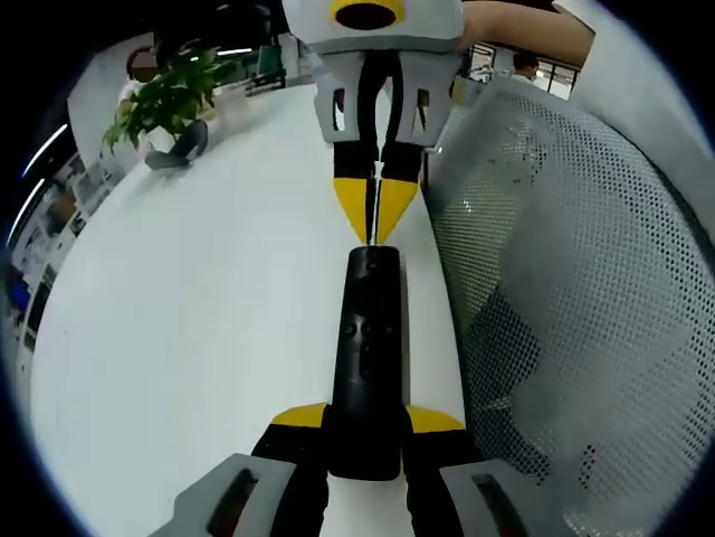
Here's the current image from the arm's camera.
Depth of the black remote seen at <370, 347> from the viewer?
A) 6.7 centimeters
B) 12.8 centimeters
B) 12.8 centimeters
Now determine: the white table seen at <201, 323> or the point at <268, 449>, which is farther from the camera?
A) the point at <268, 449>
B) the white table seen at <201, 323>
B) the white table seen at <201, 323>
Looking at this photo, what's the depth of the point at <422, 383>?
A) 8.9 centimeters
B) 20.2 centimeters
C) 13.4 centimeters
C) 13.4 centimeters
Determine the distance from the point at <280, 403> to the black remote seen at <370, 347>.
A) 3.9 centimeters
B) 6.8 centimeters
B) 6.8 centimeters
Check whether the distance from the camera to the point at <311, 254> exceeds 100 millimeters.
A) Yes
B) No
A) Yes
